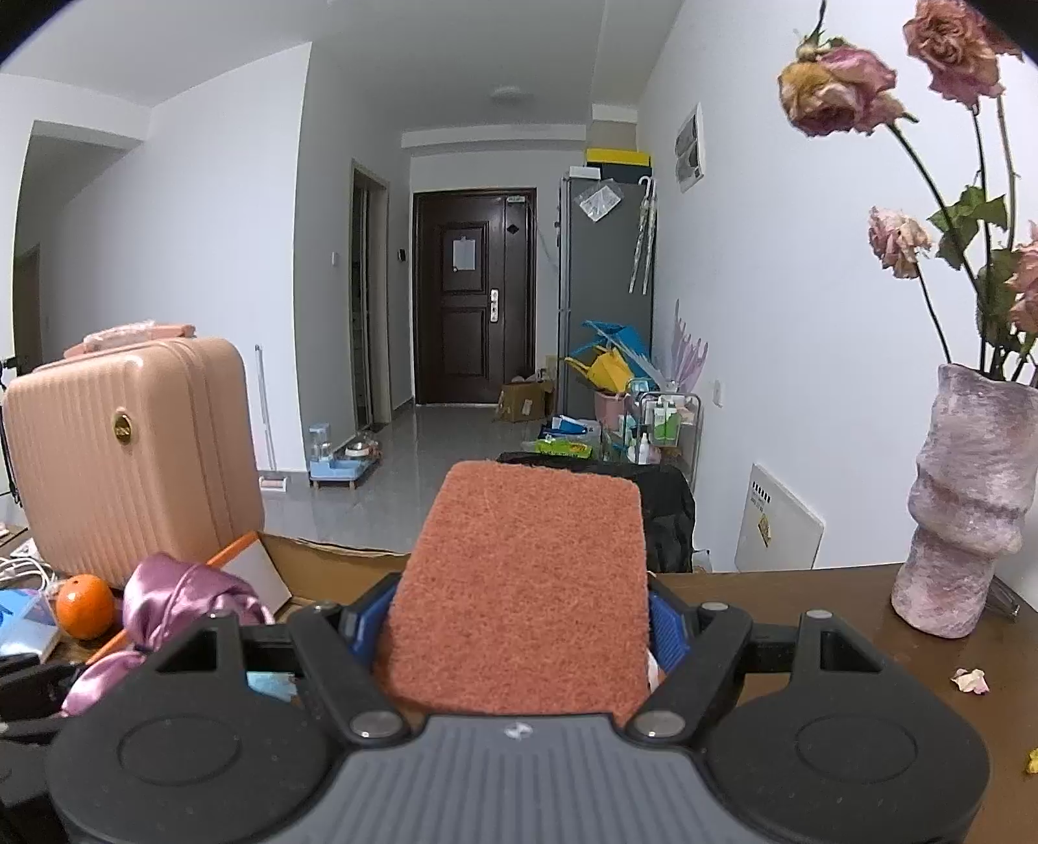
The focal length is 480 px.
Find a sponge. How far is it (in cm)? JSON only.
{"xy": [520, 608], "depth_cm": 11.4}
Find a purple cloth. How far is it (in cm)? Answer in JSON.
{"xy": [167, 593], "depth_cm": 14.7}
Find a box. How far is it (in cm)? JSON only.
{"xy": [524, 400], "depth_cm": 409.3}
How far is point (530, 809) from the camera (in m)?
0.04
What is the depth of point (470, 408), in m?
4.58
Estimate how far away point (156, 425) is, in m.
0.29
